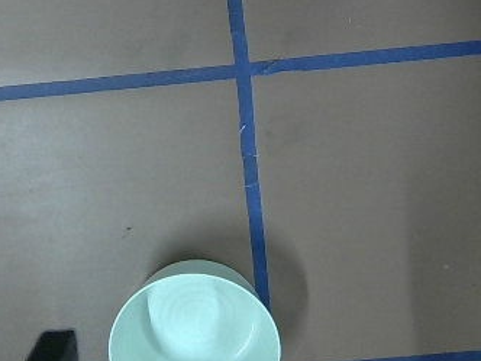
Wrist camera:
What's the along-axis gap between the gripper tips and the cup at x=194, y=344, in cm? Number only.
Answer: 32.9
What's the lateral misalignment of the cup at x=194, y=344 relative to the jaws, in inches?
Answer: 1.5 to the left
